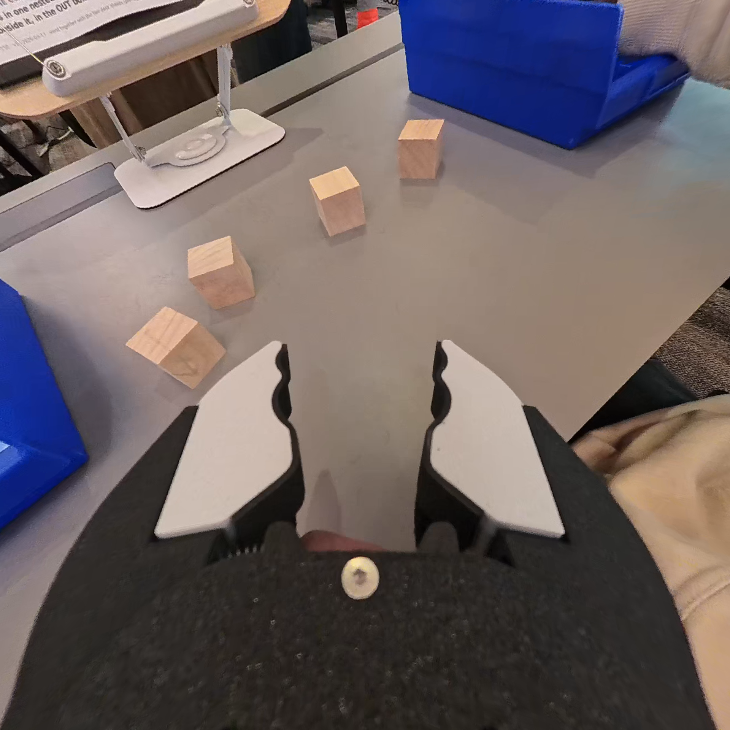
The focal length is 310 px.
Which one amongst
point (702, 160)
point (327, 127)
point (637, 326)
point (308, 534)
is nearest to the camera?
point (308, 534)

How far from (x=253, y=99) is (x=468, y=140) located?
0.403 meters

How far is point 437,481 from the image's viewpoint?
69 millimetres

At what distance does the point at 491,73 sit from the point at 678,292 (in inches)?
11.74

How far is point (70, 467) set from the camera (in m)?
0.205

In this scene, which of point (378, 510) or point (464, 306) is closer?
point (378, 510)

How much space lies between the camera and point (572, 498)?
6.5 cm

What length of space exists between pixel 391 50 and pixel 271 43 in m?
1.026

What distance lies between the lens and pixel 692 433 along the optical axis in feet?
0.738

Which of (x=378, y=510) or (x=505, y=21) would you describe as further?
(x=505, y=21)

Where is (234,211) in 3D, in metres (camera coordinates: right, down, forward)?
(-0.151, -0.177, 0.354)

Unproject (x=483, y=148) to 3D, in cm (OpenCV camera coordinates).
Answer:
(13.2, -24.0, 34.0)

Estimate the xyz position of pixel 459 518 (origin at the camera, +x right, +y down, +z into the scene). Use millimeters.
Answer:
(21, 33, 67)

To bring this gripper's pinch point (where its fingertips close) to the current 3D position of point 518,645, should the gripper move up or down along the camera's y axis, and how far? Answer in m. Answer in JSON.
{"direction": "down", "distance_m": 0.048}

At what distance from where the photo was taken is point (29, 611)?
0.572ft

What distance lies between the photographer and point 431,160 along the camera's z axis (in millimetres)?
308

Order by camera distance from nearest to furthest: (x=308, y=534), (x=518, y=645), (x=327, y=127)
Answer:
(x=518, y=645) < (x=308, y=534) < (x=327, y=127)

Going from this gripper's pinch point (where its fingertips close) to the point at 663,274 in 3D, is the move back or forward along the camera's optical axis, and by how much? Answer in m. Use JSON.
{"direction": "forward", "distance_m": 0.078}

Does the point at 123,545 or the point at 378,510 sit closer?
the point at 123,545

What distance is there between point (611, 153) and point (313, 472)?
40.3 centimetres

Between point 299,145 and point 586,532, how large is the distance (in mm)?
498

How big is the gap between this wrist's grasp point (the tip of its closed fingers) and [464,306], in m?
0.126

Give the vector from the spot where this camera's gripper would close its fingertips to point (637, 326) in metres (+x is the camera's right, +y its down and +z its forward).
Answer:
(0.183, -0.017, 0.061)

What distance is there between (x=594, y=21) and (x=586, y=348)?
0.259 metres

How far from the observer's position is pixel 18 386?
20.4 centimetres

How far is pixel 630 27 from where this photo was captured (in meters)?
0.278

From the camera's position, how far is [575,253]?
24.4cm
